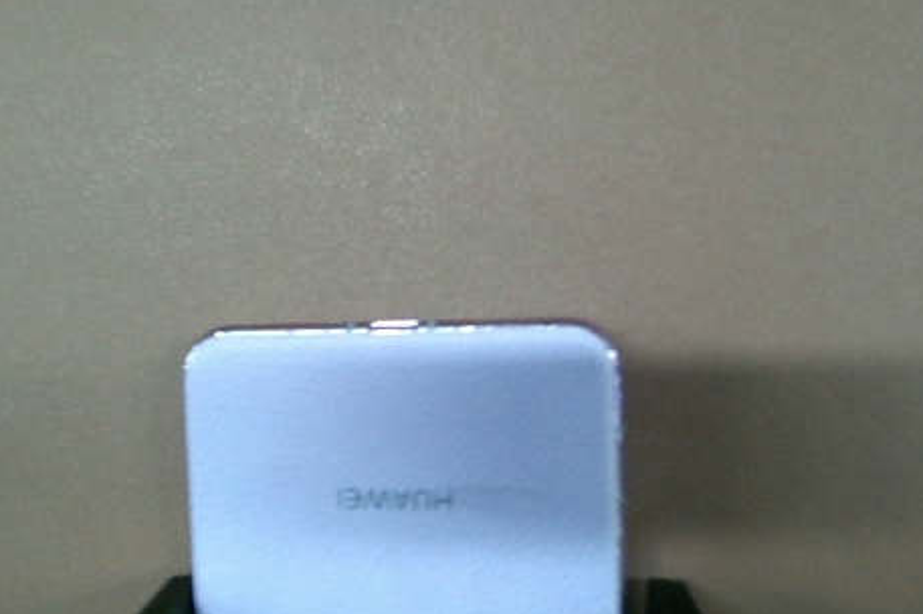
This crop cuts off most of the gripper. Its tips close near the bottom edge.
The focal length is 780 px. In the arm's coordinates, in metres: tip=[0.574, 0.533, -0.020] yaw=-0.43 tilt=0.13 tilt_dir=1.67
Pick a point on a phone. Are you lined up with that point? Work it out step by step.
Phone: pixel (404, 540)
Where the gripper would land: (436, 604)
Offset right in the image ≈ -0.001 m
Offset up in the image ≈ 0.023 m
Image right, in the arm's axes = (cos(yaw), sin(yaw)) = (cos(-0.43), sin(-0.43)) = (0.909, -0.417)
Image up, in the arm's axes = (-sin(yaw), cos(yaw)) = (0.417, 0.909)
Move = offset right * image right + offset up * image up = -0.001 * (0.909, -0.417) + 0.023 * (0.417, 0.909) = (0.009, 0.021) m
Target = tip + move = (0.574, 0.533) + (0.009, 0.021) = (0.583, 0.554) m
Distance to move = sqrt(0.009^2 + 0.021^2) = 0.023 m
Lined up (within 0.02 m)? 0.023 >= 0.02, so no
